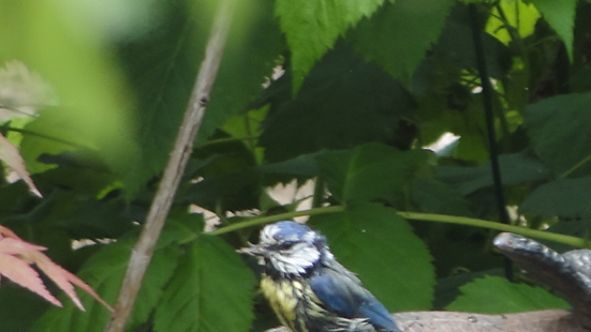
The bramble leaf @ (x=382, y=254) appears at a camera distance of sixty-seven centimetres.
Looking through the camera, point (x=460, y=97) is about ninety-three centimetres away.
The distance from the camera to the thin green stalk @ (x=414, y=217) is sixty-nine centimetres.
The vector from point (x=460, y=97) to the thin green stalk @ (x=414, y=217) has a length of twenty-six centimetres.
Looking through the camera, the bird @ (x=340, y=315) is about fifty-nine centimetres away.
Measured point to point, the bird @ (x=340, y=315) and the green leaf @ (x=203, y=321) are eight centimetres apart.
